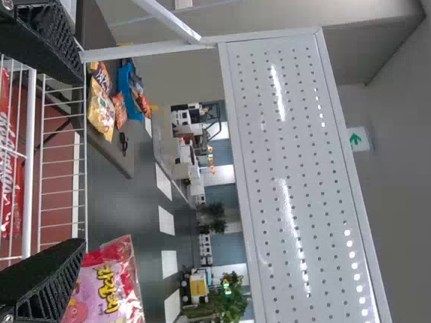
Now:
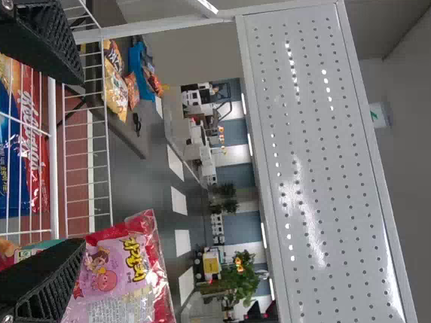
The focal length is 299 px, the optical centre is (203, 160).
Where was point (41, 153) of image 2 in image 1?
[15, 175]
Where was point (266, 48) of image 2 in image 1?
[247, 75]
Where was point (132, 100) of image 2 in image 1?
[119, 120]
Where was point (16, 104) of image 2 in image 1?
out of view
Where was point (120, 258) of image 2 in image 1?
[93, 288]
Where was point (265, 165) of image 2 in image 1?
[245, 191]
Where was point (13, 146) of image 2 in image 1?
out of view
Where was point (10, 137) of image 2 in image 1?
out of view
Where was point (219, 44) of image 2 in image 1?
[208, 66]
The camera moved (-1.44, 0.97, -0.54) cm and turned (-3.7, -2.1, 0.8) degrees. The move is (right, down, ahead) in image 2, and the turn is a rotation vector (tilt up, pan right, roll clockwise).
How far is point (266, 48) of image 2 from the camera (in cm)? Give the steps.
Same point in image 1: (247, 75)
Lens distortion: small
Without the rotation = (247, 75) rotated by (3.7, 2.1, -0.8) degrees = (258, 52)
Disparity in x = 258 - 266 = -8 px, too small to triangulate
Depth by eye ~ 50.4 cm
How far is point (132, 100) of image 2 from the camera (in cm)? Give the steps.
Same point in image 1: (119, 120)
Lens distortion: small
Without the rotation = (119, 120) rotated by (3.7, 2.1, -0.8) degrees = (129, 102)
Disparity in x = 129 - 132 = -3 px, too small to triangulate
Depth by eye ~ 151.7 cm
